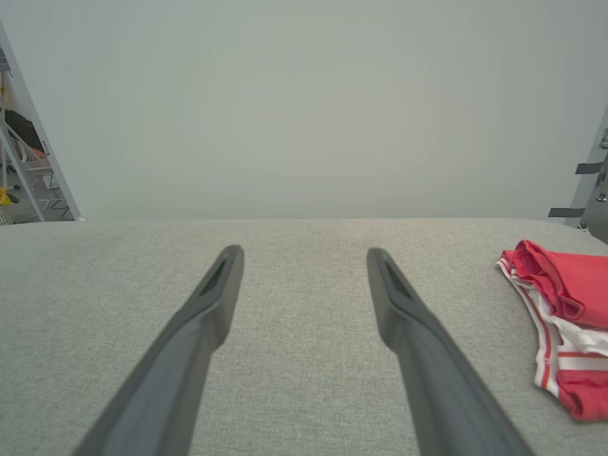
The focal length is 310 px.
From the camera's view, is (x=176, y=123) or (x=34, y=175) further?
(x=34, y=175)

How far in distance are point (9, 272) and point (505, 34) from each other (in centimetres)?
81.9

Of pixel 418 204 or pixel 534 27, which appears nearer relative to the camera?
pixel 534 27

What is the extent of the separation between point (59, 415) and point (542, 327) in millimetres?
385

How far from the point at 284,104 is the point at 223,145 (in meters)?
0.164

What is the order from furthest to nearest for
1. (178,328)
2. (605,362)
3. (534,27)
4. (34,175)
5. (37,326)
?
(34,175) > (534,27) > (37,326) > (605,362) > (178,328)

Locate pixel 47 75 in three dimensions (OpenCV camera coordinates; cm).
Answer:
(-57.5, -34.2, 65.4)

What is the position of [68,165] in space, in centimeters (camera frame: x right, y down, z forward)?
(-60.5, -16.0, 76.3)

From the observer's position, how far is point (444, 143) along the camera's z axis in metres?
0.605

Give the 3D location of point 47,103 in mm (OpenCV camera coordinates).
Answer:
(-601, -292, 687)

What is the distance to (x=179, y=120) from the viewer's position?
659mm

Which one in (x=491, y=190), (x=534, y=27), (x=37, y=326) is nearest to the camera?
(x=37, y=326)

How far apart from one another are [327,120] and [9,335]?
568 mm

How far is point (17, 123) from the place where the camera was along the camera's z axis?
219.0 centimetres

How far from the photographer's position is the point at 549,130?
1.858 ft

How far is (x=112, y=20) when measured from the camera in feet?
1.901

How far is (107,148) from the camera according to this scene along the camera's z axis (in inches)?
28.35

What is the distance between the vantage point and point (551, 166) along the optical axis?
0.597 m

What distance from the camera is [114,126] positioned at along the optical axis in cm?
69.0

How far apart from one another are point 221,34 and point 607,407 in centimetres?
70.0

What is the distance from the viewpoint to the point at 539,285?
27.2 centimetres

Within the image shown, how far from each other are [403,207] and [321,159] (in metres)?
0.205

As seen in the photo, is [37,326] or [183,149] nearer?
[37,326]
